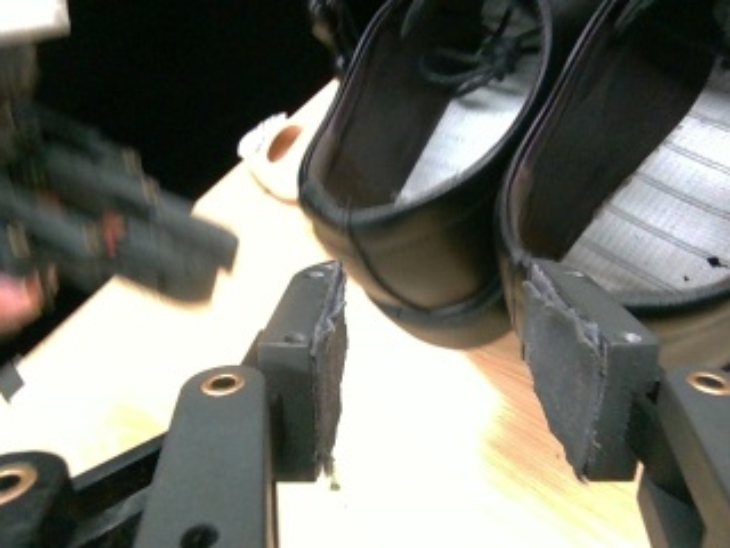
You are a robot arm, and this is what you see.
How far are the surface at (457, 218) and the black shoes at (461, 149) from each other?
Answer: 3 in
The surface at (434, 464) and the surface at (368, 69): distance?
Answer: 9 in
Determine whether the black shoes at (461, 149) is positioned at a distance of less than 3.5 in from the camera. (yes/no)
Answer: No
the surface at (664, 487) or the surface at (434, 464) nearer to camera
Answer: The surface at (664, 487)
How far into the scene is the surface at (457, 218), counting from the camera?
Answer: 6 in
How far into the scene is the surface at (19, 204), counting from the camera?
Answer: 8 in
